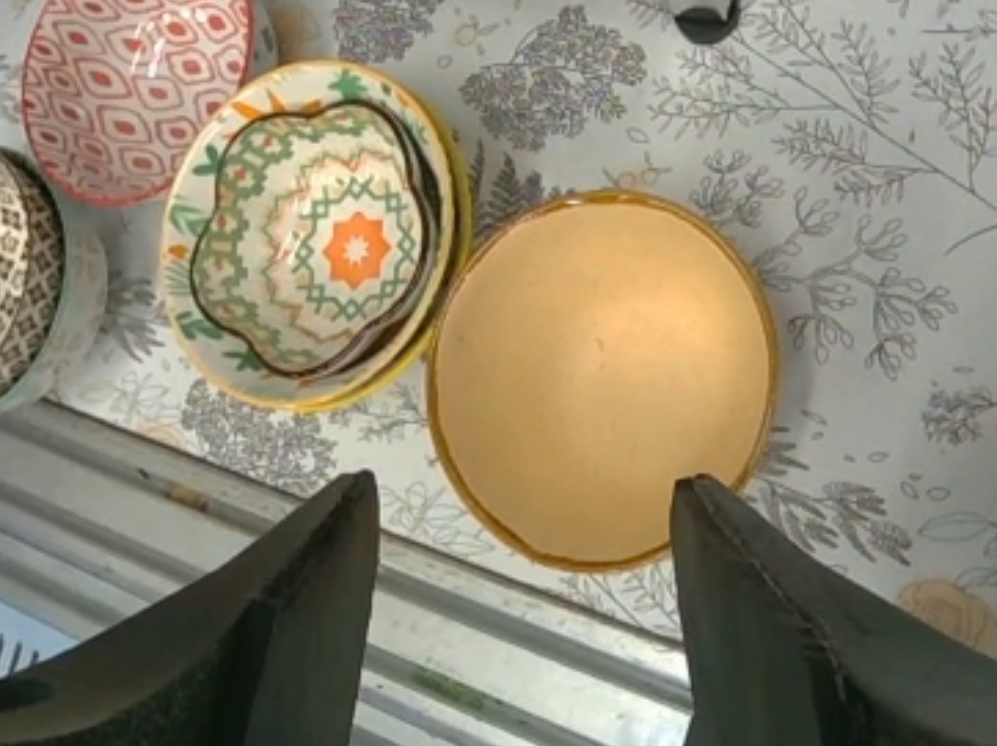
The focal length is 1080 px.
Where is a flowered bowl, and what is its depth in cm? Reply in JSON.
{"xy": [150, 34], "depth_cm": 46.0}
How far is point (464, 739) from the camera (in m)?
0.390
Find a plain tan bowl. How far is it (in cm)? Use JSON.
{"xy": [604, 370], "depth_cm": 37.8}
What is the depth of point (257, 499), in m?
0.440
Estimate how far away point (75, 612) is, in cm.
46.5
